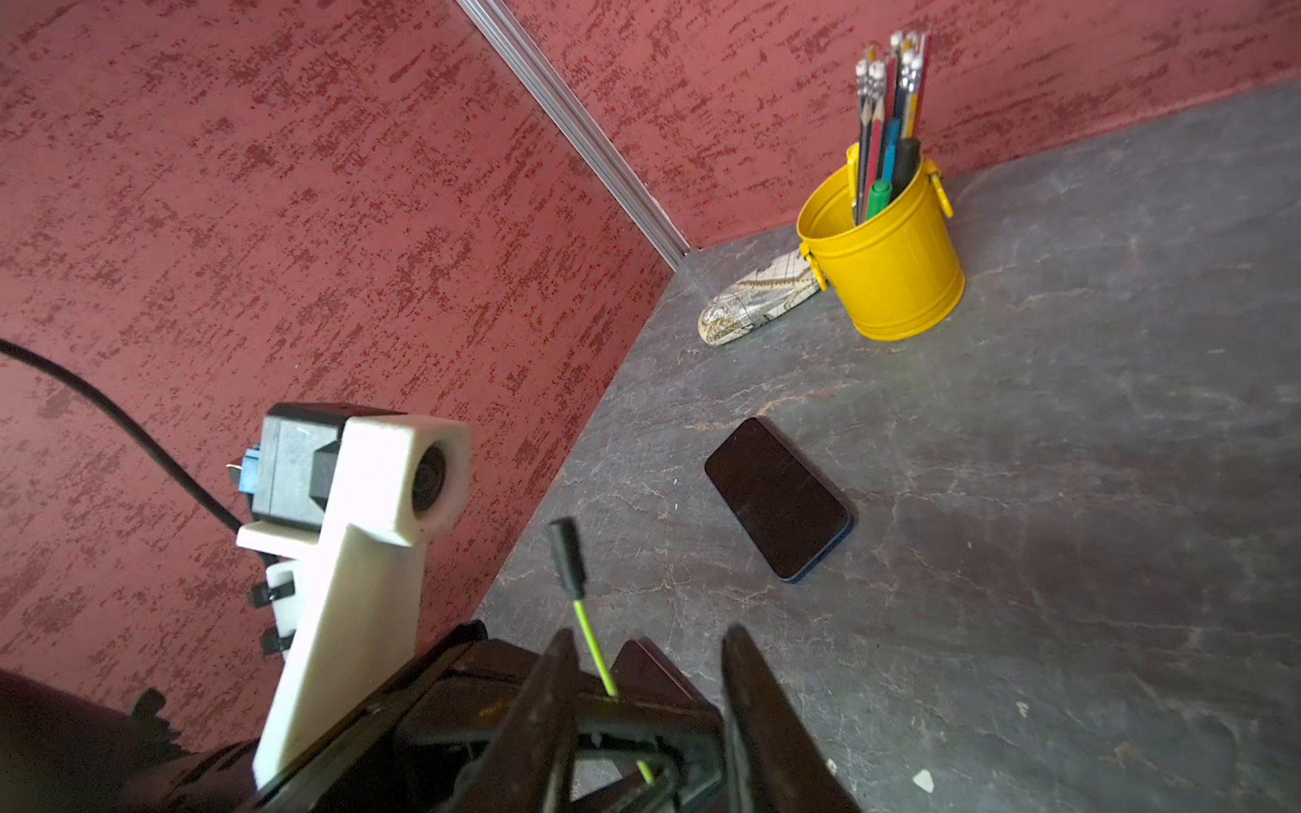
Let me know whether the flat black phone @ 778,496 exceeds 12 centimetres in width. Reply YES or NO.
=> NO
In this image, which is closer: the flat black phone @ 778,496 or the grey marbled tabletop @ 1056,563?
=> the grey marbled tabletop
